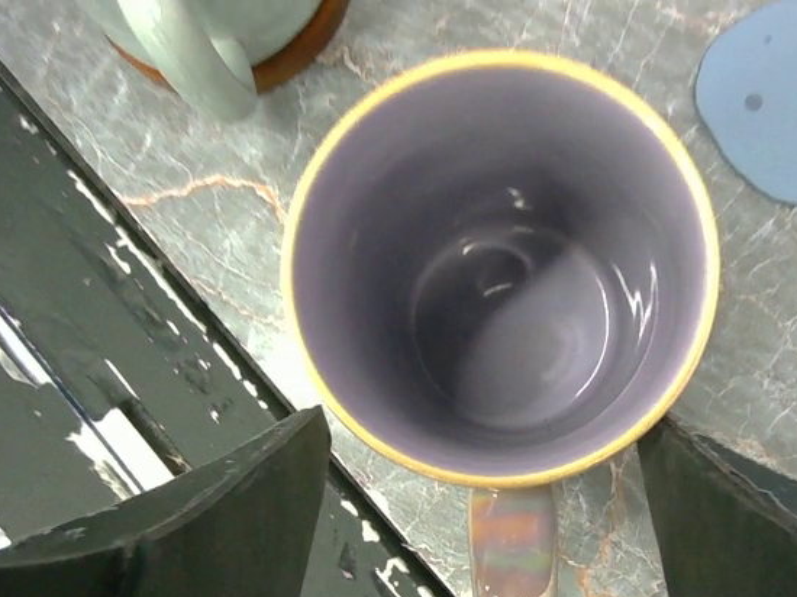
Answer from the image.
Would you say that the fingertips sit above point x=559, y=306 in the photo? No
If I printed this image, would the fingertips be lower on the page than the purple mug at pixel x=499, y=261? Yes
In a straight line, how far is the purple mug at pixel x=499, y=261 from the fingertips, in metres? Around 0.06 m
